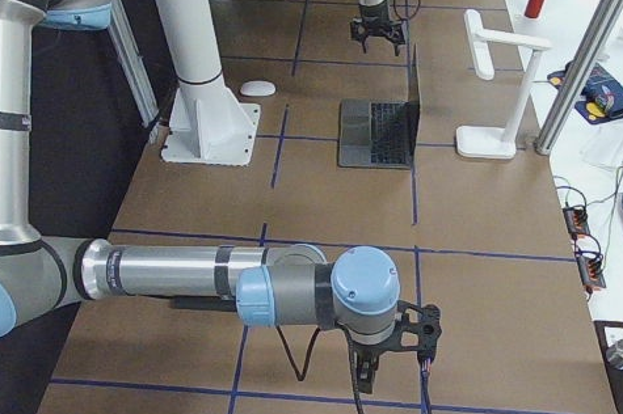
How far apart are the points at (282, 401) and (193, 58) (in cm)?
86.2
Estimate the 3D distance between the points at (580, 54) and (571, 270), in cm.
54.0
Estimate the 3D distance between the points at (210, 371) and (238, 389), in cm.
7.7
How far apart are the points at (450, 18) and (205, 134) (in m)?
1.102
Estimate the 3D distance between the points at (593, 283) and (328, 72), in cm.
107.0
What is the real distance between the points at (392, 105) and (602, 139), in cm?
72.3
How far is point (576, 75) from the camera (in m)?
1.231
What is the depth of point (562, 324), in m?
1.116
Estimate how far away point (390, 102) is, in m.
1.567
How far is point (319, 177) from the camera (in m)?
1.390
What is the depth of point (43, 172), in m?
1.095
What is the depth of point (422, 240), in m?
1.258
